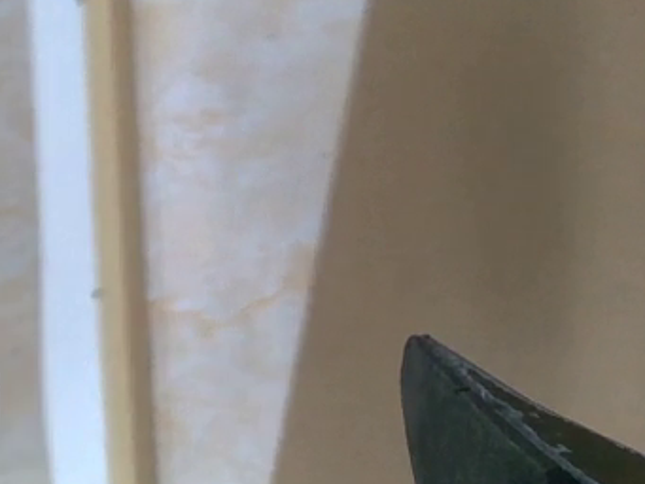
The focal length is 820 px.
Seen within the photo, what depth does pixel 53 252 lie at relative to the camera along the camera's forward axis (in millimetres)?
382

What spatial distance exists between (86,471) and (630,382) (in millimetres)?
243

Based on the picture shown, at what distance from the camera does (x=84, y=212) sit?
373 millimetres

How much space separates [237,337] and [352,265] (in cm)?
6.1

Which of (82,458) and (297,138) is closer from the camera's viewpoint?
(297,138)

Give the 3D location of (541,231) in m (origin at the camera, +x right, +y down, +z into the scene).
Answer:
(0.075, -0.004, 0.295)

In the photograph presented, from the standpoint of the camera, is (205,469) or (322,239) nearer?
(322,239)

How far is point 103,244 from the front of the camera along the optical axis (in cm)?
36.9

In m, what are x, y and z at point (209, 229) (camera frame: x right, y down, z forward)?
(-0.049, -0.005, 0.348)

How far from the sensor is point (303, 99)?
1.076 feet

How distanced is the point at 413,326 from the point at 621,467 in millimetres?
222

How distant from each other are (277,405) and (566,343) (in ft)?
0.383

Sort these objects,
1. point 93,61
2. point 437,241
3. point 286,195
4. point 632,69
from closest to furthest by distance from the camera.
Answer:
point 632,69 < point 437,241 < point 286,195 < point 93,61

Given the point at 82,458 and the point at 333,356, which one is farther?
the point at 82,458

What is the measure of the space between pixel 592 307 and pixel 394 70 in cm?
11.0

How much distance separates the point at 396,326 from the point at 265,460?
0.272ft

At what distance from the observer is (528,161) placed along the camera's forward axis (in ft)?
0.970

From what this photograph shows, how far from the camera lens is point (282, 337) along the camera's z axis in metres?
0.337

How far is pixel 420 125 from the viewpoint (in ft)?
1.016

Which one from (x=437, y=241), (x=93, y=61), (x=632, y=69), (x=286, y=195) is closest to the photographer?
(x=632, y=69)

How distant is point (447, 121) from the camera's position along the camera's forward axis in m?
0.306

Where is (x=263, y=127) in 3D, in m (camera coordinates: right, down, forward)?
(-0.025, -0.047, 0.335)

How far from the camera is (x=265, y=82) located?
0.334 m
